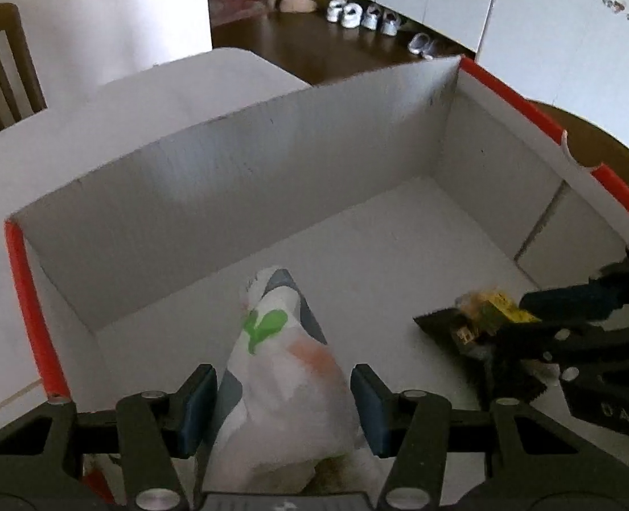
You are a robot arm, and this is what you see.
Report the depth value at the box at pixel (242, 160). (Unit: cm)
About 21.3 cm.
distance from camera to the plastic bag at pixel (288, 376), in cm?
About 12.5 cm.
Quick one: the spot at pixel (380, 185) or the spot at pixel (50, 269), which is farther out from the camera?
The spot at pixel (380, 185).
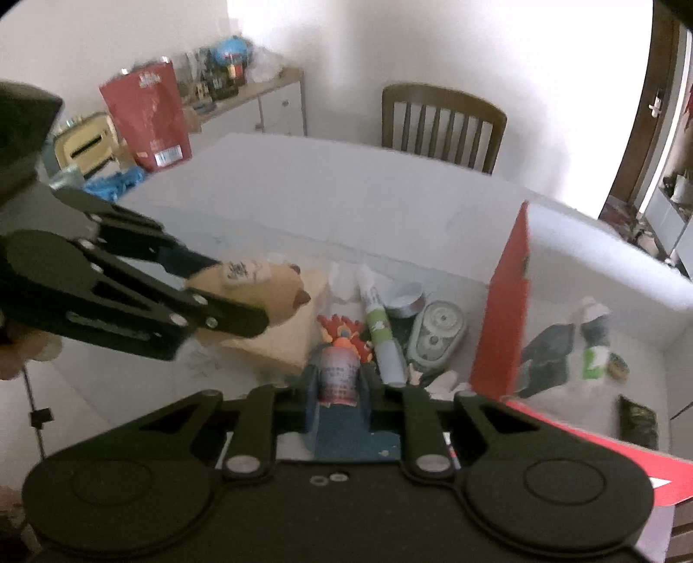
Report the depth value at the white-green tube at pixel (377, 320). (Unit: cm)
About 28.5 cm.
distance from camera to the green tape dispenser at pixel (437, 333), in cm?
About 27.9 cm.
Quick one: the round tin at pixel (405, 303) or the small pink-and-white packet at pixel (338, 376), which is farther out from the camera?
The round tin.
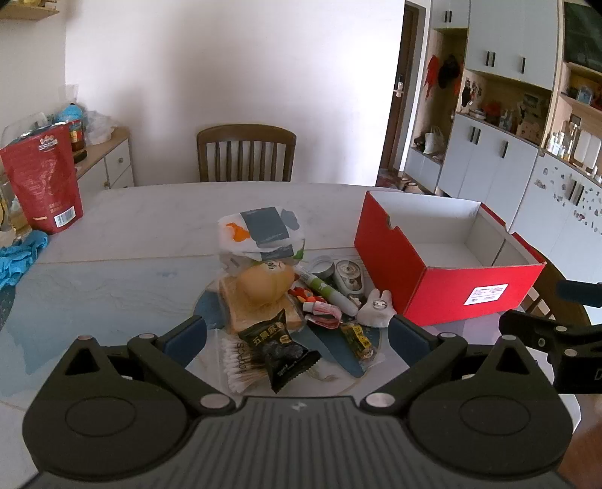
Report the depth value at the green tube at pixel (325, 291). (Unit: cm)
About 39.0 cm.
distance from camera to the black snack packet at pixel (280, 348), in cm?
About 25.9 cm.
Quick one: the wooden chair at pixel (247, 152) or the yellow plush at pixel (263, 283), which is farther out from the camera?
The wooden chair.
